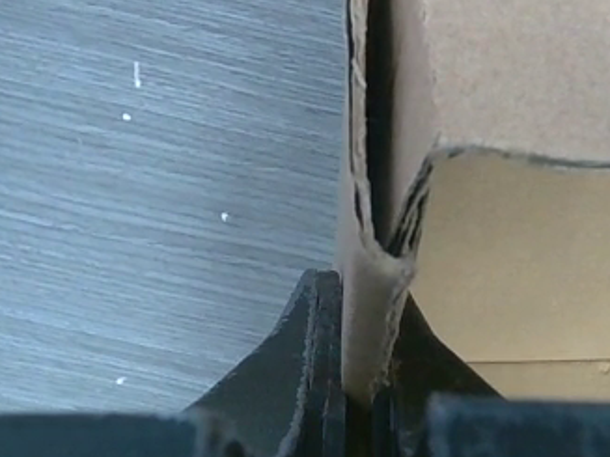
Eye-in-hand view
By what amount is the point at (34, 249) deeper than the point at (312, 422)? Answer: Roughly 211 millimeters.
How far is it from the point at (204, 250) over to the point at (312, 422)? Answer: Roughly 212 millimeters.
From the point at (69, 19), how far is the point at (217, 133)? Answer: Roughly 76 millimeters.
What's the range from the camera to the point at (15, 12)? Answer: Roughly 300 millimeters.
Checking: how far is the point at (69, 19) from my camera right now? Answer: Roughly 299 millimeters.
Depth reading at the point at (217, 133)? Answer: Roughly 292 millimeters.
